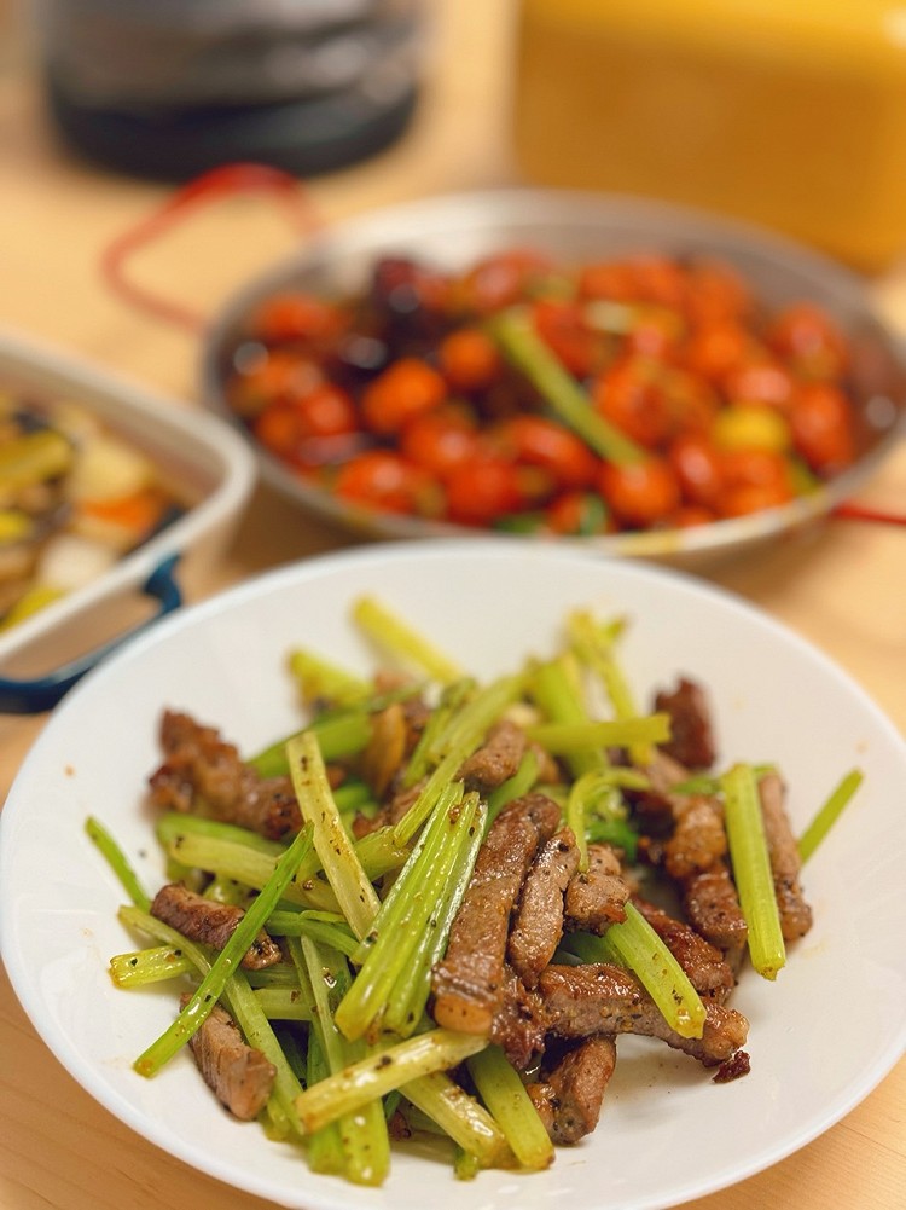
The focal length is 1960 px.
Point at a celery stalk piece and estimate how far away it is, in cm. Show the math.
Location: (225, 962)
Edges: (147, 1074), (309, 834)
Size in pixels = √((309 - 147)² + (1074 - 834)²) = 290 px
Real size ≈ 6.4 cm
Depth = focal length × real size / size in pixels = 1960 × 6.4 / 290 = 43.3 cm
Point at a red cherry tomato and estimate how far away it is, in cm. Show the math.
Location: (388, 484)
Edges: (337, 472), (441, 498)
Size in pixels = √((441 - 337)² + (498 - 472)²) = 107 px
Real size ≈ 3.4 cm
Depth = focal length × real size / size in pixels = 1960 × 3.4 / 107 = 62.3 cm
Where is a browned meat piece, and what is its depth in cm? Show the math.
Location: (491, 918)
Edges: (451, 1029), (532, 794)
Size in pixels = √((532 - 451)² + (1029 - 794)²) = 249 px
Real size ≈ 5.4 cm
Depth = focal length × real size / size in pixels = 1960 × 5.4 / 249 = 42.5 cm
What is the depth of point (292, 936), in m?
0.445
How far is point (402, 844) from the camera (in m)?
0.440
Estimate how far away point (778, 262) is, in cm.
75.2
